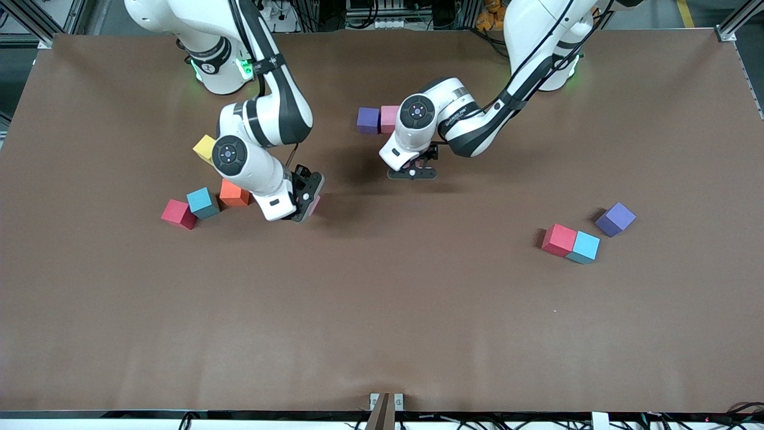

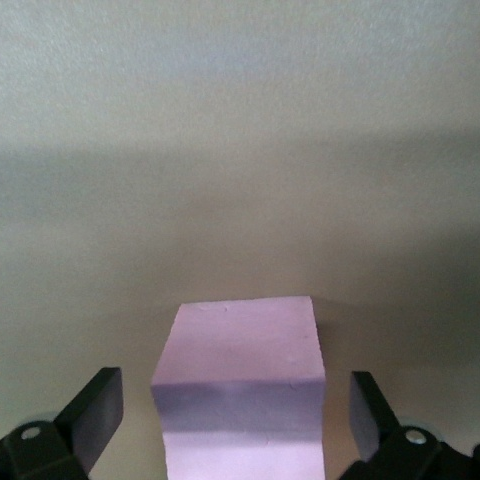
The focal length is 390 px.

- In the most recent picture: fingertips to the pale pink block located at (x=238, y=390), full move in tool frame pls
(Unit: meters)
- Right 0.002 m, then up 0.014 m, then back 0.028 m
